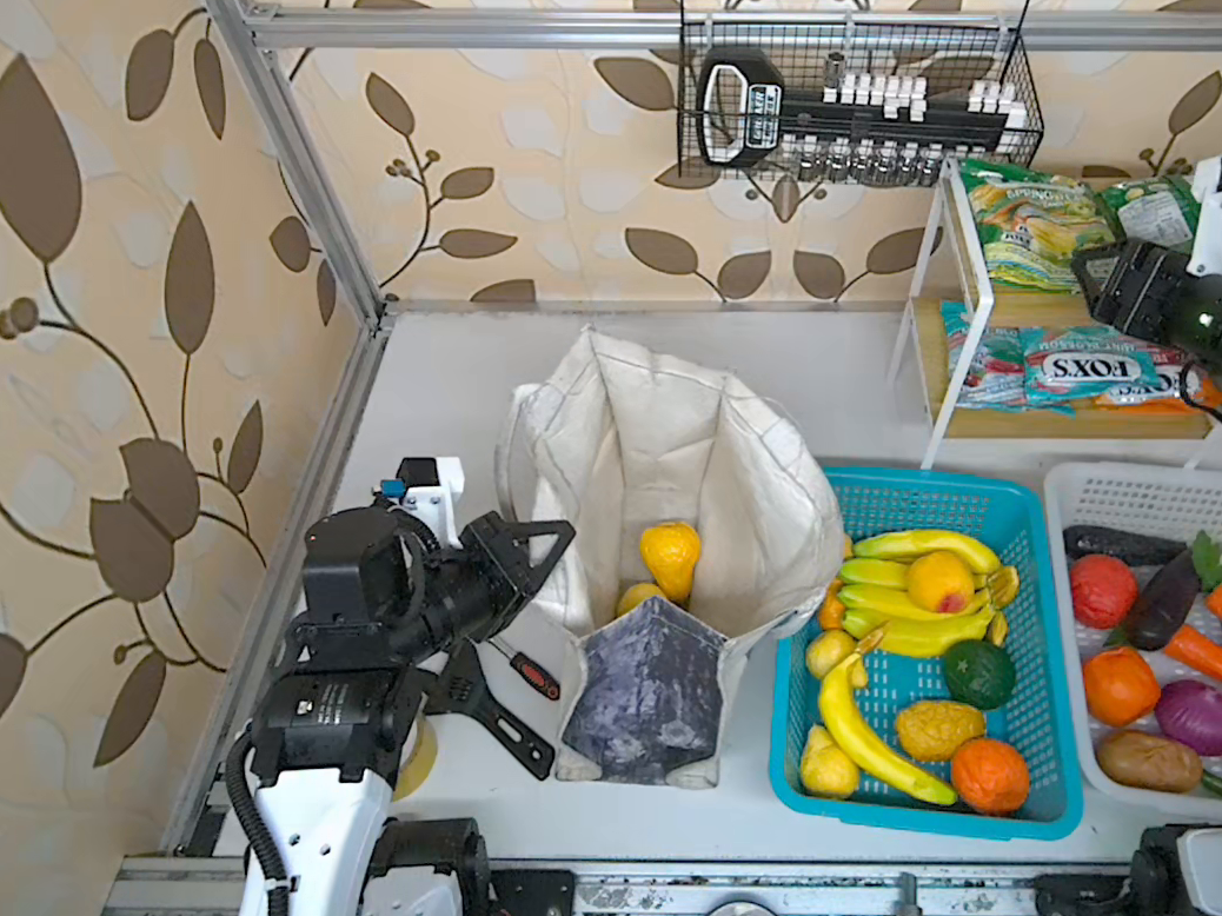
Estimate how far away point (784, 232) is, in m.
1.16
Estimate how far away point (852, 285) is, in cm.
124.6
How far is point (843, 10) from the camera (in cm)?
92.7
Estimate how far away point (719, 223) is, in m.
1.15
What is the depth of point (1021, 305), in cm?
77.6
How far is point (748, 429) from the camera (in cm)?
80.5
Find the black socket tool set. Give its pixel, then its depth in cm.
(862, 130), 84.8 cm
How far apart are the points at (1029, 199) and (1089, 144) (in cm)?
32.8
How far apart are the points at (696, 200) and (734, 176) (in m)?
0.06
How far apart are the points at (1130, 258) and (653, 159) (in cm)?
47.7
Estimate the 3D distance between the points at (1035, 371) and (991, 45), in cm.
35.5
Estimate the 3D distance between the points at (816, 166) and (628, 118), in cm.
26.6
